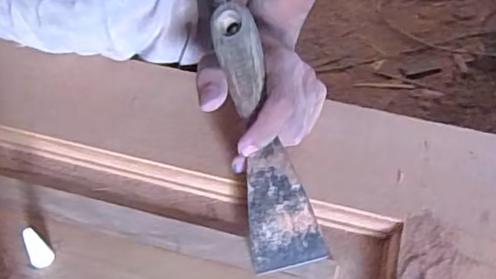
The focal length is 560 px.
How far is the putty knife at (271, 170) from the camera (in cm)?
37.0
